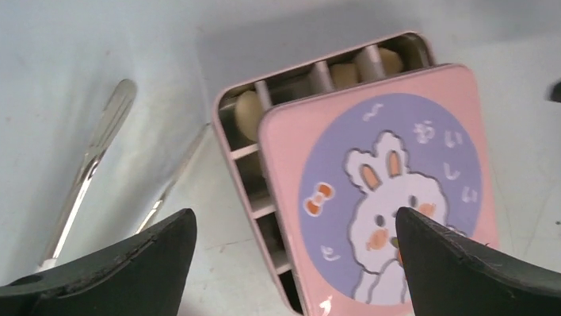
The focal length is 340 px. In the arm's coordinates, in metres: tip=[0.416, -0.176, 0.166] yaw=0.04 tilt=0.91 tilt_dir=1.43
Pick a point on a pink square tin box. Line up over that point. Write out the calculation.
Pink square tin box: at (223, 102)
Where the gripper would land: (264, 199)
Gap right in the picture ~ -0.029 m
Gap up in the picture ~ 0.073 m
Picture right, in the arm's axes = (cos(yaw), sin(yaw)) = (cos(0.04), sin(0.04)) = (0.999, 0.040)
Picture up, in the arm's axes = (-sin(yaw), cos(yaw)) = (-0.040, 0.999)
Move = gap right * picture right + gap up * picture up = -0.029 * (0.999, 0.040) + 0.073 * (-0.040, 0.999) = (-0.032, 0.072) m
New position = tip + move = (0.416, -0.176) + (-0.032, 0.072) = (0.384, -0.104) m
Distance to move = sqrt((-0.032)**2 + 0.072**2) = 0.079 m
Lined up before moving (within 0.02 m)? 0.079 >= 0.02, so no
